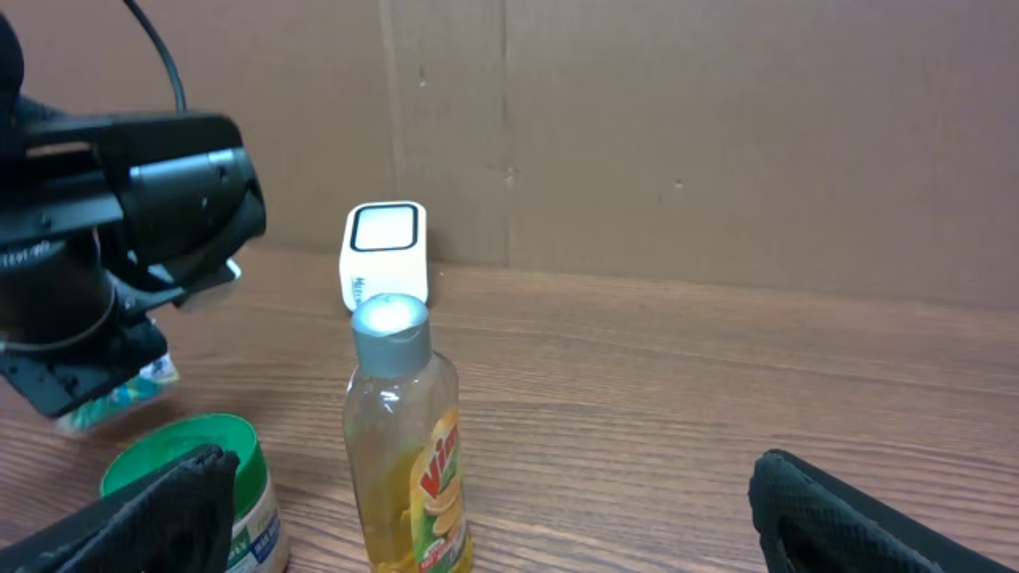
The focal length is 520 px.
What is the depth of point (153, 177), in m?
0.23
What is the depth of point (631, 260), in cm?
61.4
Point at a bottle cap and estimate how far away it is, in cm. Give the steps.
Position in the image: (390, 315)
Endpoints: (388, 295), (395, 378)
Span in the image = √((395 - 388)² + (378 - 295)²) = 83 px
Actual span ≈ 3.4 cm
Depth = focal length × actual span / span in the image = 520 × 3.4 / 83 = 21.3 cm
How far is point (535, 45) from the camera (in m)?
0.54
